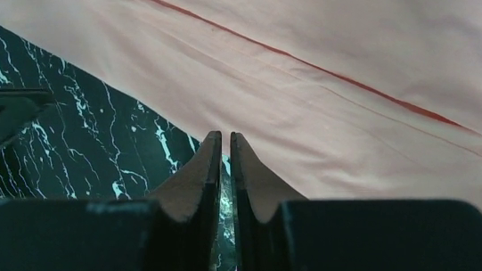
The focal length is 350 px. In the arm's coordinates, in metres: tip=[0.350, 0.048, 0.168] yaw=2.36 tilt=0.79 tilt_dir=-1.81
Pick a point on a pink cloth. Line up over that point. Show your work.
Pink cloth: pixel (315, 28)
Going straight down, the gripper lands at: (314, 81)
Gap right in the image ≈ -0.001 m
Gap up in the image ≈ 0.042 m
Image right, in the arm's axes = (cos(yaw), sin(yaw)) = (cos(2.36), sin(2.36)) = (-0.710, 0.704)
Image up, in the arm's axes = (-sin(yaw), cos(yaw)) = (-0.704, -0.710)
Move = gap right × image right + gap up × image up = -0.001 × (-0.710, 0.704) + 0.042 × (-0.704, -0.710) = (-0.029, -0.031) m
New position = tip + move = (0.350, 0.048) + (-0.029, -0.031) = (0.321, 0.017) m
Length of the move = √((-0.029)² + (-0.031)²) = 0.042 m
Lined up before moving (within 0.02 m)? 0.042 ≥ 0.02, so no
